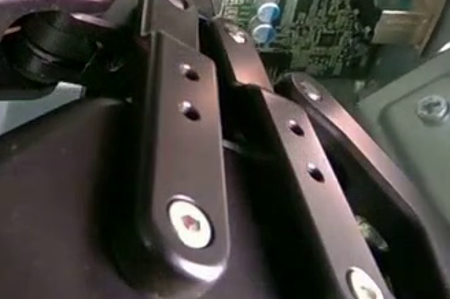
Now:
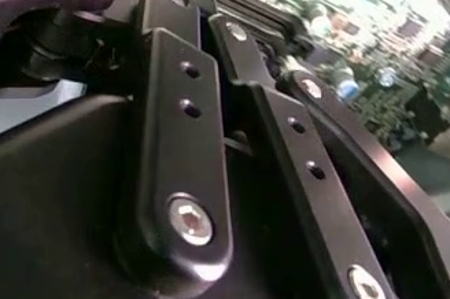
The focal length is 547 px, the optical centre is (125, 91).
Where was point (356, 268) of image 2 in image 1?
on the gripper
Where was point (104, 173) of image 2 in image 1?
on the gripper
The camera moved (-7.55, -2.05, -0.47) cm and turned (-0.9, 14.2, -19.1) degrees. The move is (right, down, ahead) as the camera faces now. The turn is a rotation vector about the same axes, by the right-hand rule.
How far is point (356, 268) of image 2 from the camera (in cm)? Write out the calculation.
Same point in image 1: it moves with the camera, so can't triangulate
Estimated depth ≈ 7.8 cm
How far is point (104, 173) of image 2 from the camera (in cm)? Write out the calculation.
Same point in image 1: it moves with the camera, so can't triangulate
Estimated depth ≈ 8.2 cm
